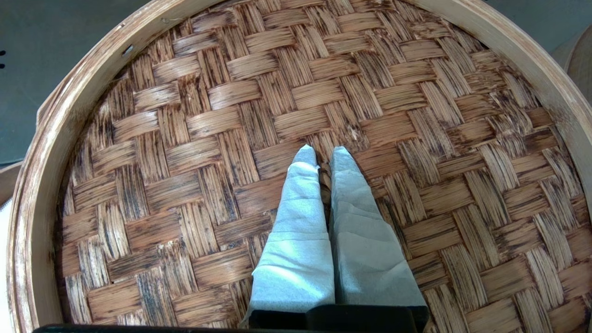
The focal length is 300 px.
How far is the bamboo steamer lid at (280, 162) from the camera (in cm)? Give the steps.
Real span ≈ 24.3 cm
Opposite edges: (70, 159), (574, 168)
Apparent span = √((574 − 70)² + (168 − 159)²) = 504 px
Distance = focal length × real span / apparent span = 300 × 24.3 / 504 = 14.5 cm
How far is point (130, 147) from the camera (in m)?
0.141
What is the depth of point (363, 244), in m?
0.092
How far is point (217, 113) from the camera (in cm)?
14.3
